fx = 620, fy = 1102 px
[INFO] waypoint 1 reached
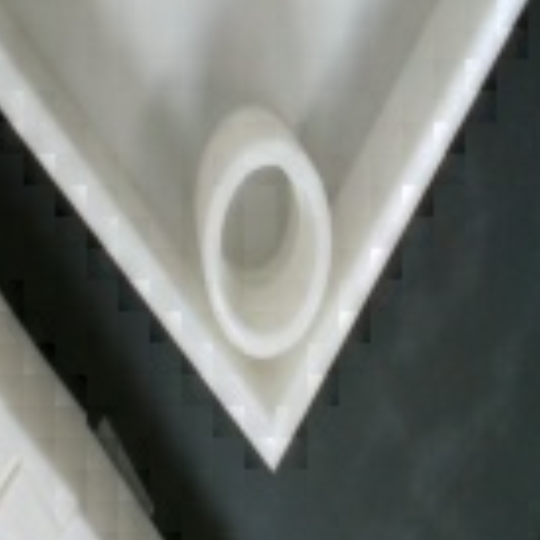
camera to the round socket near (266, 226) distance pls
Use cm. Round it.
18 centimeters.
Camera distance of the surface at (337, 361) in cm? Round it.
19 centimeters.
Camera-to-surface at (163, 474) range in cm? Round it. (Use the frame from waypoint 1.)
19 centimeters.
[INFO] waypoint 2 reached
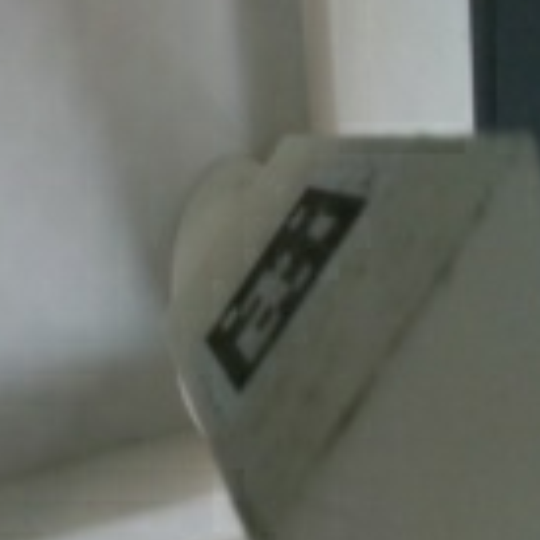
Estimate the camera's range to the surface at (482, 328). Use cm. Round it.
6 centimeters.
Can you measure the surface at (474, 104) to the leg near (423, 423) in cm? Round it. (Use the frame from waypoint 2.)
11 centimeters.
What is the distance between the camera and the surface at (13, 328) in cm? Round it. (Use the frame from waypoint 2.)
14 centimeters.
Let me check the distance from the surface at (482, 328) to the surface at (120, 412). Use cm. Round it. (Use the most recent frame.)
10 centimeters.
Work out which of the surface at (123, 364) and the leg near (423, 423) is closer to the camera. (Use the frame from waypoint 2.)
The leg near (423, 423).
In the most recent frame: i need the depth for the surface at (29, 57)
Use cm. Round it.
13 centimeters.
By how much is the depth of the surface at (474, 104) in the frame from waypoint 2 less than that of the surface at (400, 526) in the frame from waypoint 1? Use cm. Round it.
5 centimeters.
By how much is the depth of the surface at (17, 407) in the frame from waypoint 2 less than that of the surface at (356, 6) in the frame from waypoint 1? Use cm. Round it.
3 centimeters.
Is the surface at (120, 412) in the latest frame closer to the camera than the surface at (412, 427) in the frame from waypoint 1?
Yes.
